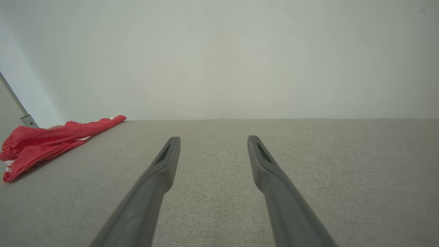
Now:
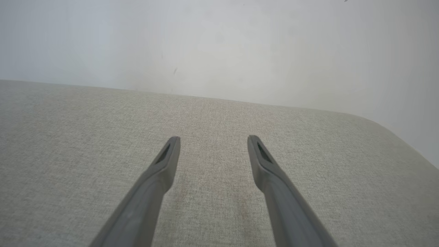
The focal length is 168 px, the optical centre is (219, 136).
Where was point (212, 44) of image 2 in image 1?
[292, 73]
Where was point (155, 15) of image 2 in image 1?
[244, 60]
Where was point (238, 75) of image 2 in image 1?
[318, 95]
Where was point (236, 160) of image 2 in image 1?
[349, 165]
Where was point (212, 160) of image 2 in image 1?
[329, 166]
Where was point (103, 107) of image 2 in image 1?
[229, 134]
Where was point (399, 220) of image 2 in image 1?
out of view
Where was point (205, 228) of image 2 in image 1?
[343, 209]
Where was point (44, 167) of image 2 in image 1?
[220, 173]
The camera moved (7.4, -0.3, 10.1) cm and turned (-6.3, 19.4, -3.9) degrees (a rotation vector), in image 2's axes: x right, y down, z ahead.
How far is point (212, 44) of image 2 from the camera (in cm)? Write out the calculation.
Match in image 1: (292, 73)
Lens distortion: small
With the camera's turn undone = (292, 73) rotated by (6.3, -19.4, 3.9) degrees = (237, 61)
Disparity in x = 237 - 212 = 25 px
Pixels from centre = 237 - 219 = 18 px
Depth = (focal length × move right - pixels from centre × move ahead) / disparity = (168 × 7.4 - 18 × 10.1) / 25 = (1243.2 - 181.8) / 25 = 1061.4 / 25 = 42.5 cm
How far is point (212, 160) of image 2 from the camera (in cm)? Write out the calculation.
Match in image 1: (329, 166)
Lens distortion: small
With the camera's turn undone = (329, 166) rotated by (6.3, -19.4, 3.9) degrees = (258, 149)
Disparity in x = 258 - 212 = 46 px
Pixels from centre = 258 - 219 = 39 px
Depth = (focal length × move right - pixels from centre × move ahead) / disparity = (168 × 7.4 - 39 × 10.1) / 46 = (1243.2 - 393.9) / 46 = 849.3 / 46 = 18.5 cm
